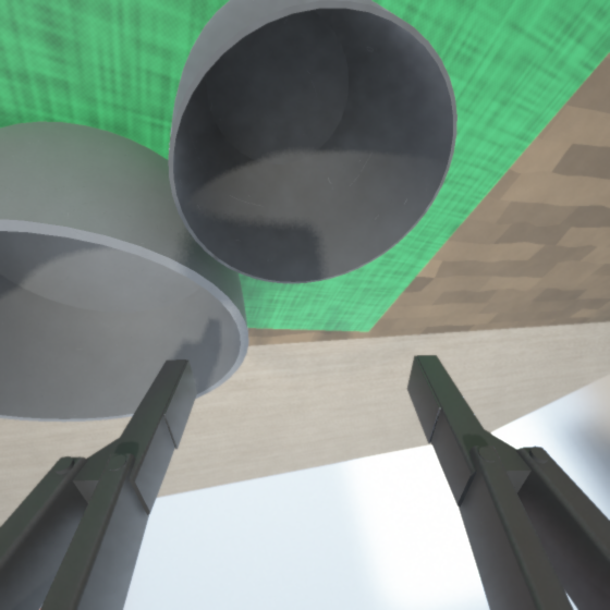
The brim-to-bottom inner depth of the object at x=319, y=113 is 3.6 in.
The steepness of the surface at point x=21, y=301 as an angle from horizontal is 77 deg.
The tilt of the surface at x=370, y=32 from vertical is 10 deg.
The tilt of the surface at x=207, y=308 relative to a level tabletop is 81 deg.
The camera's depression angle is 36 deg.
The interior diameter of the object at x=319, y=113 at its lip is 4.1 in.
